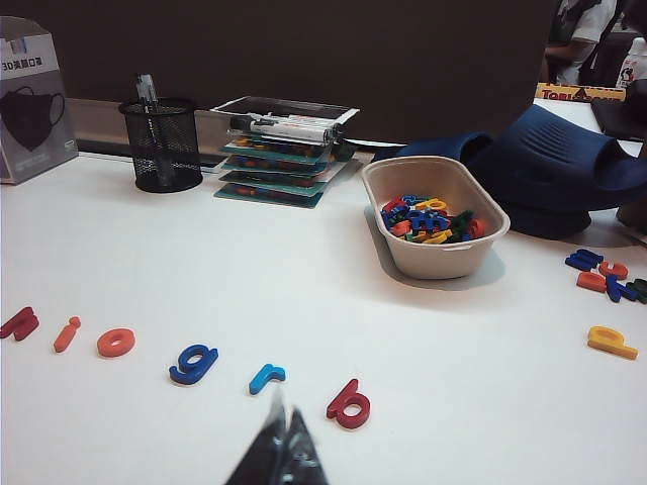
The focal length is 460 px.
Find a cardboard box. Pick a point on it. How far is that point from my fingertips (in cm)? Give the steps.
Where the fingertips would meet: pixel (286, 419), depth ~ 9.6 cm
Cardboard box: pixel (36, 133), depth ~ 61.2 cm
Forward = object depth - fingertip depth = 61.2 - 9.6 = 51.6 cm
Right of the fingertips ~ -37.8 cm
Down from the fingertips ~ -17.9 cm
Straight-line distance = sqrt(forward**2 + right**2 + down**2) = sqrt(51.6**2 + (-37.8)**2 + (-17.9)**2) = 66.4 cm
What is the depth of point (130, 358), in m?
0.325
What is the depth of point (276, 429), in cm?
8.7
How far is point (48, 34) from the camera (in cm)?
60.7
